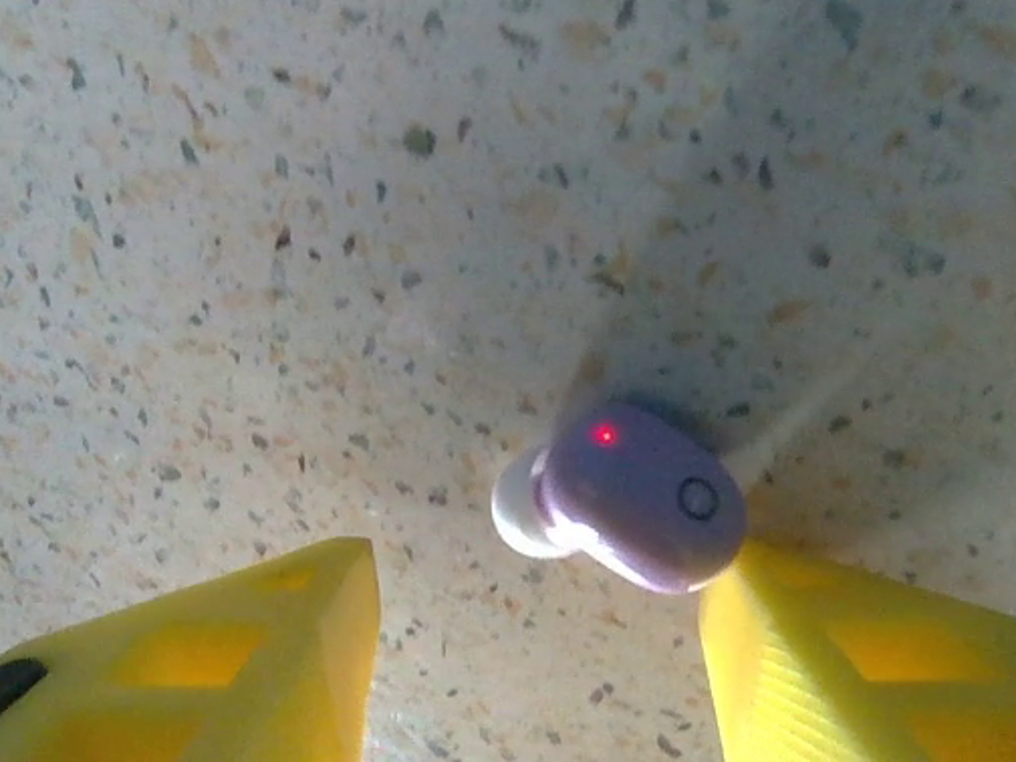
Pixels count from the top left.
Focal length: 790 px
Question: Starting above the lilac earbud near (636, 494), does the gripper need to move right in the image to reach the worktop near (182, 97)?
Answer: no

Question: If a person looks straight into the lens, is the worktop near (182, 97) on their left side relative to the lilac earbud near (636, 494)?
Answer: no

